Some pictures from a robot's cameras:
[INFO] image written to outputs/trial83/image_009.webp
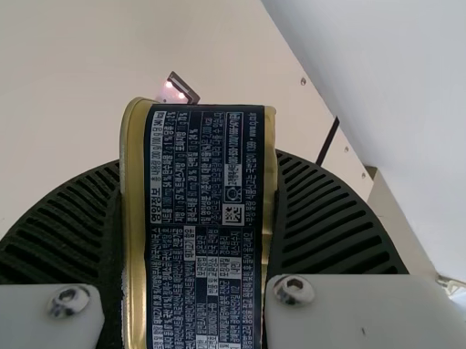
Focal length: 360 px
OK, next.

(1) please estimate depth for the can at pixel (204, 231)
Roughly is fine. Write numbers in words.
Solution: One hundred nine millimetres.
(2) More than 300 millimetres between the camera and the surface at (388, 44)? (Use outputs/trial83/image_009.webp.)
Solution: Yes.
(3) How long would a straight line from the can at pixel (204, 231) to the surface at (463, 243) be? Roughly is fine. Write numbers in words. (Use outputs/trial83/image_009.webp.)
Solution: One thousand three hundred sixty-five millimetres.
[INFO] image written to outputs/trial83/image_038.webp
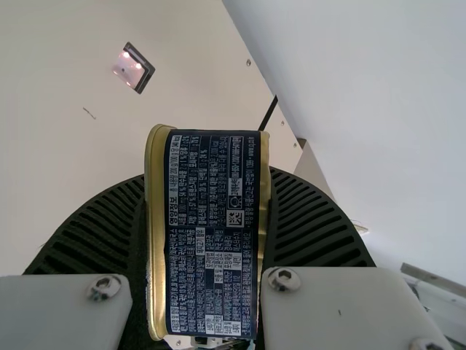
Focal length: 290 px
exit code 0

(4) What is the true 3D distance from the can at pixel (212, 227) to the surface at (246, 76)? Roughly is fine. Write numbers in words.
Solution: Five hundred ninety-eight millimetres.
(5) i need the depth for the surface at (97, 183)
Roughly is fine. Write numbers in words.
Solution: Four hundred thirty-five millimetres.
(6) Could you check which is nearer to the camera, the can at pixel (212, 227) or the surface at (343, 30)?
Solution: The can at pixel (212, 227).
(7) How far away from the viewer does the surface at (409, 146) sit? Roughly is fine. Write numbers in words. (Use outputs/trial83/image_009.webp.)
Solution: Eight hundred thirty-two millimetres.
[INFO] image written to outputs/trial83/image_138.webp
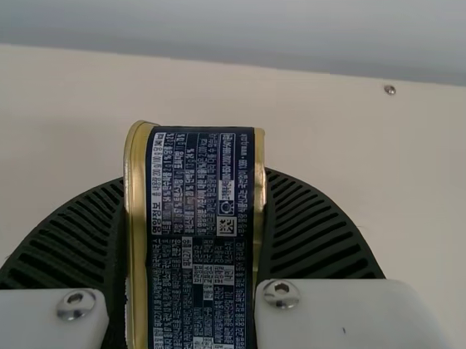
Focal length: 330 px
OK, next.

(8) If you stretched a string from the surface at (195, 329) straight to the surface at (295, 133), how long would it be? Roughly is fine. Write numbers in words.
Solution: Two hundred twenty-seven millimetres.
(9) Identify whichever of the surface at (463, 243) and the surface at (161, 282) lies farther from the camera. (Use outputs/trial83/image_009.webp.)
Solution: The surface at (463, 243).
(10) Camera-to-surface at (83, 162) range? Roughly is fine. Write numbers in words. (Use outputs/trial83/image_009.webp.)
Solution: Four hundred seven millimetres.
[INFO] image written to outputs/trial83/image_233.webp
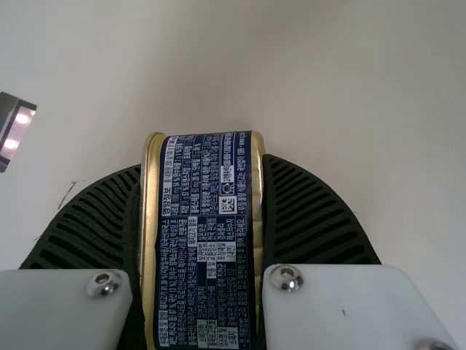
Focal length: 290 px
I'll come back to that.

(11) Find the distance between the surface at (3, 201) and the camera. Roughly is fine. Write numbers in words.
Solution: One hundred eighty-six millimetres.
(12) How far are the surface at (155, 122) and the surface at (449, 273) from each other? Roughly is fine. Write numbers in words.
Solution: One hundred sixty-four millimetres.
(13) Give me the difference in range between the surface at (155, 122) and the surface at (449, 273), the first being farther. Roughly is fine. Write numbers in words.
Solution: Forty millimetres.
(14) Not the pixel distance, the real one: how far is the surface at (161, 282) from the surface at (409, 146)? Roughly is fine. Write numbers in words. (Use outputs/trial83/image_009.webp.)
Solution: Eight hundred fifty millimetres.
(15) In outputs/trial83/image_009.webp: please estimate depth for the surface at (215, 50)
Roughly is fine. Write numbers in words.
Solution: Five hundred twelve millimetres.
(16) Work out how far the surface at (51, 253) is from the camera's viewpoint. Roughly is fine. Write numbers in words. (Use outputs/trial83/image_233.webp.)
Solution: Eighty-three millimetres.
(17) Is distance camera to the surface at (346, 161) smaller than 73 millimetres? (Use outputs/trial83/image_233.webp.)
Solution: No.
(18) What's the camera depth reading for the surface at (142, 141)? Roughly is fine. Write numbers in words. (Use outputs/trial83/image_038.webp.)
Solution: Four hundred seventy-nine millimetres.
